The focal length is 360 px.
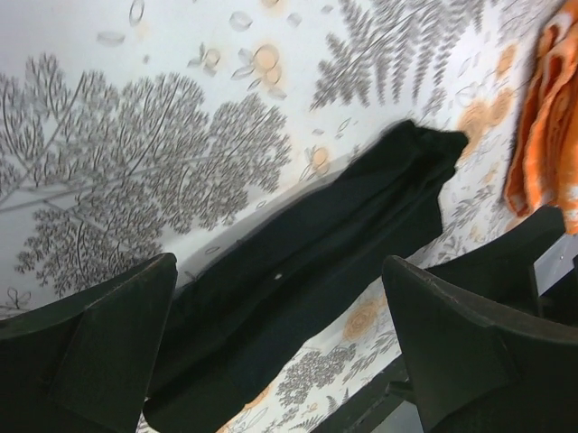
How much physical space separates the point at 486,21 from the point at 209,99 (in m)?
0.198

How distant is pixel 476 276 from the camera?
25.7 cm

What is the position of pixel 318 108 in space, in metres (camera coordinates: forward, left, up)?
(0.174, -0.018, 0.055)

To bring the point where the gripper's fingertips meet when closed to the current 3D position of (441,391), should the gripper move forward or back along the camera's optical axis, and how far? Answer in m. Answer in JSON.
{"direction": "back", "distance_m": 0.053}

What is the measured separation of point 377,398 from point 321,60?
1.233 ft

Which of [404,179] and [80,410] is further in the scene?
[404,179]

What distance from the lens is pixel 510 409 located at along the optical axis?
68 mm

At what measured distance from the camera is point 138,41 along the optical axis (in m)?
0.117

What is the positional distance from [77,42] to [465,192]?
11.97 inches

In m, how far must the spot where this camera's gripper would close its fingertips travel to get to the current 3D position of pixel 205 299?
0.050

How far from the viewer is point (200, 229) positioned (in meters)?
0.163

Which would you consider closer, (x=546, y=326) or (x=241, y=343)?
(x=546, y=326)

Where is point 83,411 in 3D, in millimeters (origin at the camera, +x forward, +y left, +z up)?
(82, 46, -45)

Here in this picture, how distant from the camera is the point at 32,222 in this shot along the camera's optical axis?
0.121 meters

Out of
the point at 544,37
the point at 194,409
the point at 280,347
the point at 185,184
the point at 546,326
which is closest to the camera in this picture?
the point at 546,326

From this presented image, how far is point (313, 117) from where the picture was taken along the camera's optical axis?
0.175 m

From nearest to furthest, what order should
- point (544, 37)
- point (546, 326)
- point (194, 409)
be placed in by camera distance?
point (546, 326)
point (194, 409)
point (544, 37)

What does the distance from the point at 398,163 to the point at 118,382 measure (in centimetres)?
18.1

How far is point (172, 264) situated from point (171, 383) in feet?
0.229

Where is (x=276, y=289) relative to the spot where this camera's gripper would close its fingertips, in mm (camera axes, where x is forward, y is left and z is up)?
(46, 1, -20)

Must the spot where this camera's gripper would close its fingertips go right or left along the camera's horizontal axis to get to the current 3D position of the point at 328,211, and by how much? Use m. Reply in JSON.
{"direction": "right", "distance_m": 0.027}

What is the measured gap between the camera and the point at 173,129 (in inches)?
5.39

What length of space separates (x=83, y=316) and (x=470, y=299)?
0.098m

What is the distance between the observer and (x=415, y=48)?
197 millimetres

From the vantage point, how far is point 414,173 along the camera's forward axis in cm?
22.3

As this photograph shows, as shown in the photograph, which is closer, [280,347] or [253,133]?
[253,133]

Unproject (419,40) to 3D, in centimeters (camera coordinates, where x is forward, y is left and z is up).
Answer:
(19.6, -7.7, 10.0)
